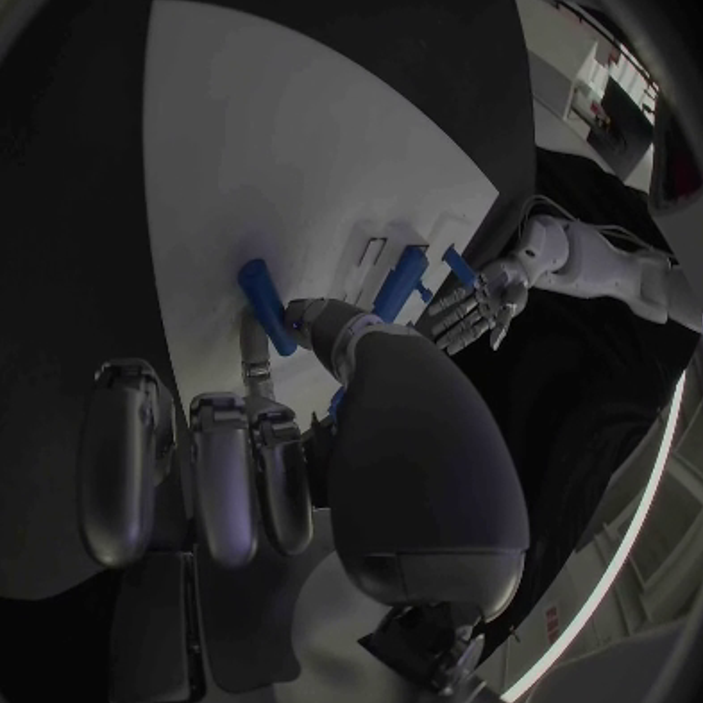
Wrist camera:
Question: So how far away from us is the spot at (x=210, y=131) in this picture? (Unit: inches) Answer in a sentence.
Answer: The camera is separated from the spot at (x=210, y=131) by 2.4 inches.

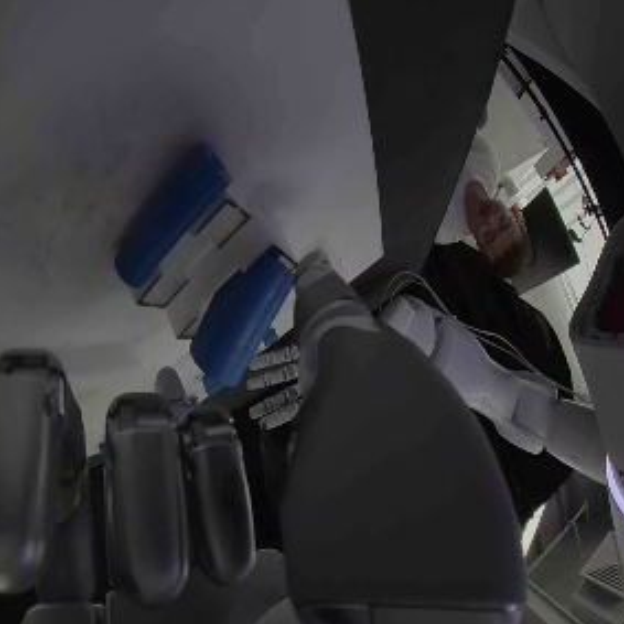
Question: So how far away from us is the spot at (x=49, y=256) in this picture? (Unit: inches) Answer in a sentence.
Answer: The camera is separated from the spot at (x=49, y=256) by 3.0 inches.

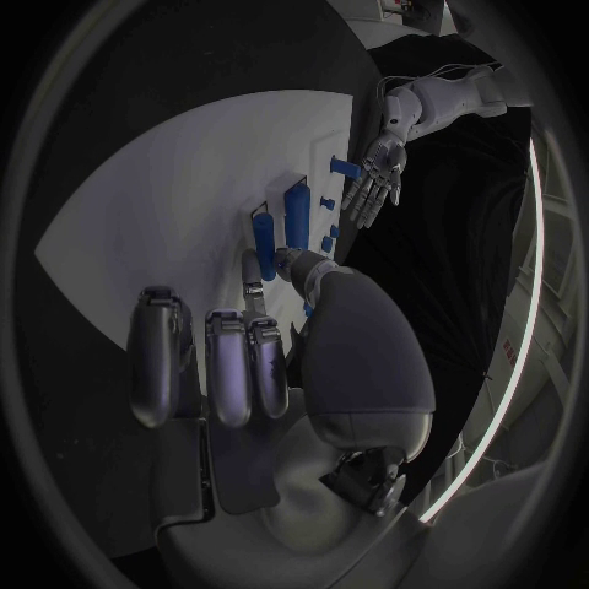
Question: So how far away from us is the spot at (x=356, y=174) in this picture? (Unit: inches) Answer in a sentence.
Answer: The camera is separated from the spot at (x=356, y=174) by 8.1 inches.

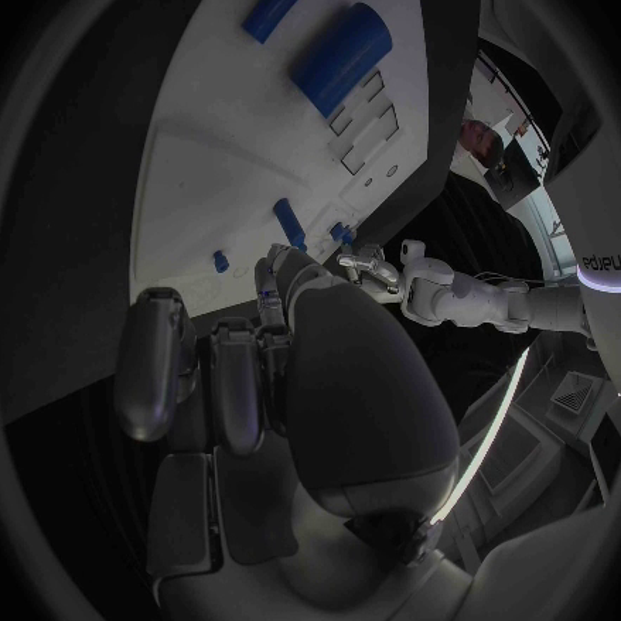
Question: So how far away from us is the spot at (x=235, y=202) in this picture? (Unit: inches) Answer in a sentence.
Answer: The camera is separated from the spot at (x=235, y=202) by 5.3 inches.

